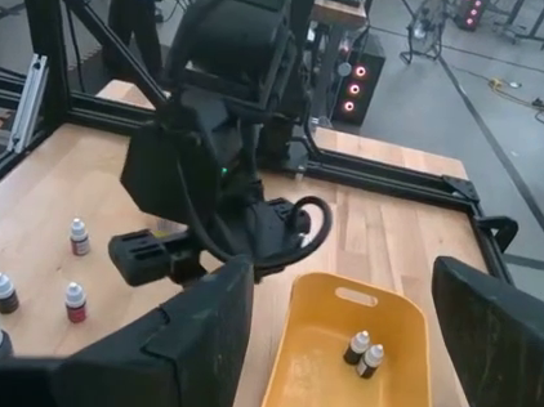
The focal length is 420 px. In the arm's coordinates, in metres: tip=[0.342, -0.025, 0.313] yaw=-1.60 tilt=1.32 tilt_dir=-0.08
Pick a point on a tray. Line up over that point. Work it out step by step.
Tray: pixel (326, 371)
Going straight down, the gripper lands: below the image
Error right in the image: about 0.090 m
Error up in the image: about 0.189 m
Image right, in the arm's axes = (cos(yaw), sin(yaw)) = (cos(-1.60), sin(-1.60)) = (-0.029, -1.000)
Image up, in the arm's axes = (-sin(yaw), cos(yaw)) = (1.000, -0.029)
Move = error right * image right + error up * image up = 0.090 * (-0.029, -1.000) + 0.189 * (1.000, -0.029) = (0.186, -0.095) m
Goal = tip + move = (0.342, -0.025) + (0.186, -0.095) = (0.528, -0.120) m
Length of the move = sqrt(0.186^2 + (-0.095)^2) = 0.209 m
Lined up before the move (within 0.02 m)? 0.209 >= 0.02, so no
